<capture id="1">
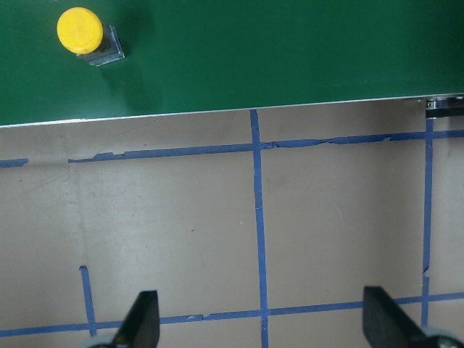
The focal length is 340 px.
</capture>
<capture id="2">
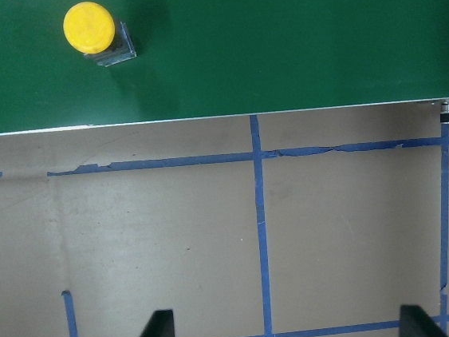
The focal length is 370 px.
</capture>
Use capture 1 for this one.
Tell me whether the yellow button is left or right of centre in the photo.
Left
